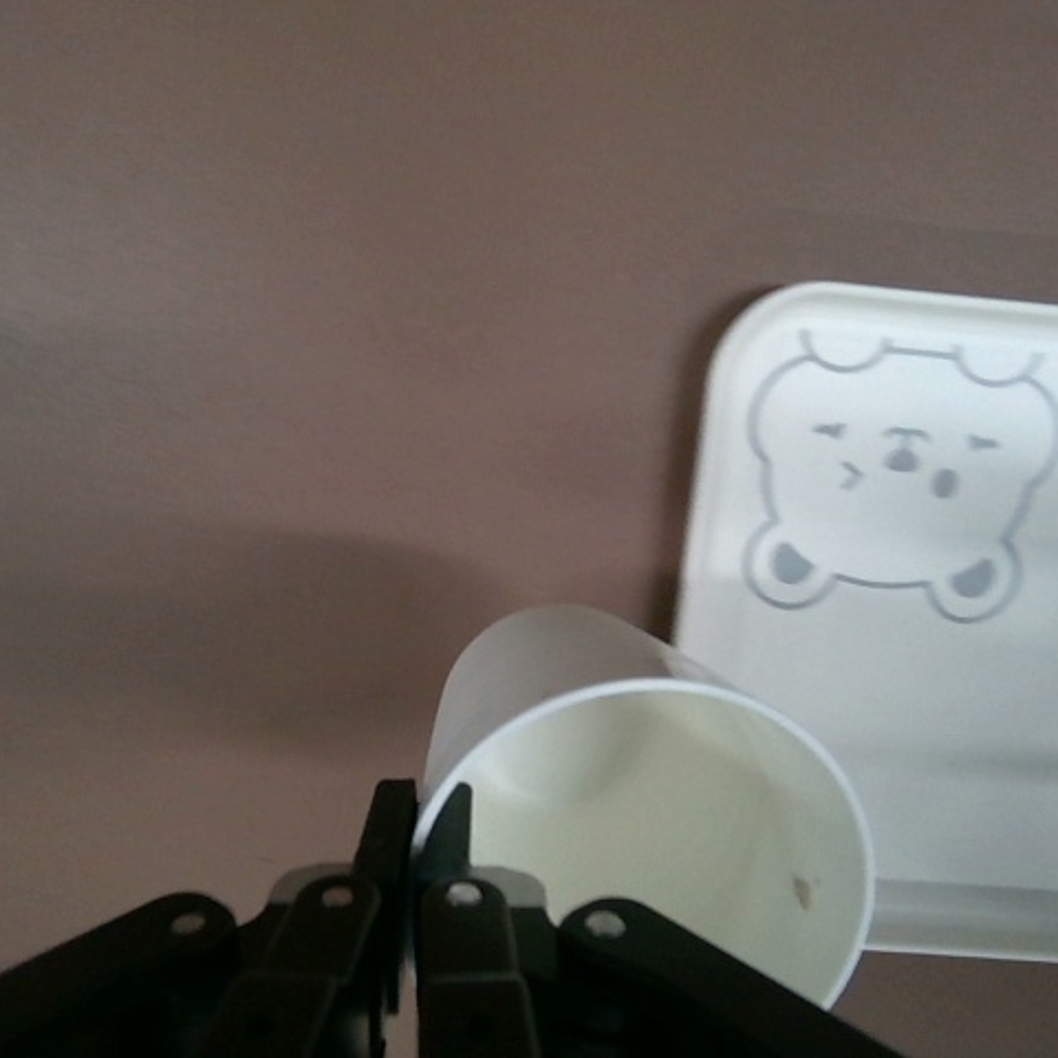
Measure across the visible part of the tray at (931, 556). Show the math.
Real size ≈ 22.3 cm
Opposite edges: (923, 294), (923, 951)
Apparent size = 951 − 294 = 657 px
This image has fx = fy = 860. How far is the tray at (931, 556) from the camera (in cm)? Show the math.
Depth = focal length × real size / apparent size = 860 × 22.3 / 657 = 29.2 cm
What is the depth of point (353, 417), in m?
0.27
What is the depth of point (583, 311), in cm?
26.6
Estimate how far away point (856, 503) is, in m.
0.28
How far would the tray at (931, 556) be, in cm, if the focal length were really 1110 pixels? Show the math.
Depth = focal length × real size / apparent size = 1110 × 22.3 / 657 = 37.7 cm
